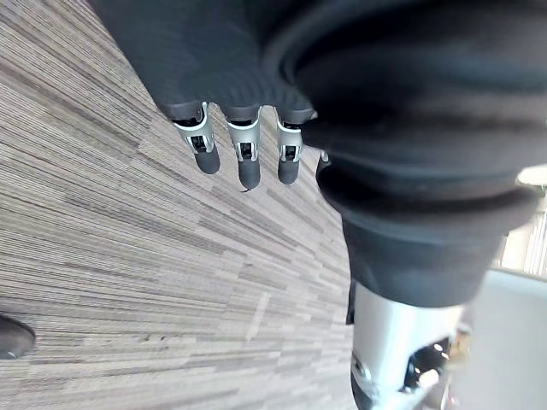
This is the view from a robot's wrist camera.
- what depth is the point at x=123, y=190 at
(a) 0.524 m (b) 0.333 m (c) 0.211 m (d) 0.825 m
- a
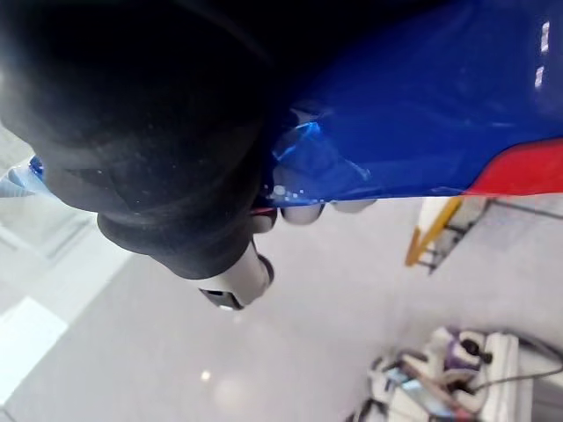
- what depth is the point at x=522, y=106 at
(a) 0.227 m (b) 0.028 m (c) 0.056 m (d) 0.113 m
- c
